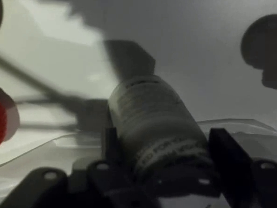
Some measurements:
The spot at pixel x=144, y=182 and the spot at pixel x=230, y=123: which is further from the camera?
the spot at pixel x=230, y=123
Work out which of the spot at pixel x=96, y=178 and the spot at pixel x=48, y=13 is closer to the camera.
the spot at pixel x=96, y=178
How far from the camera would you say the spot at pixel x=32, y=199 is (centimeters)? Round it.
10 centimetres
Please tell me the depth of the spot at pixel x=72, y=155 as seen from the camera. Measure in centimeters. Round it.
22 centimetres
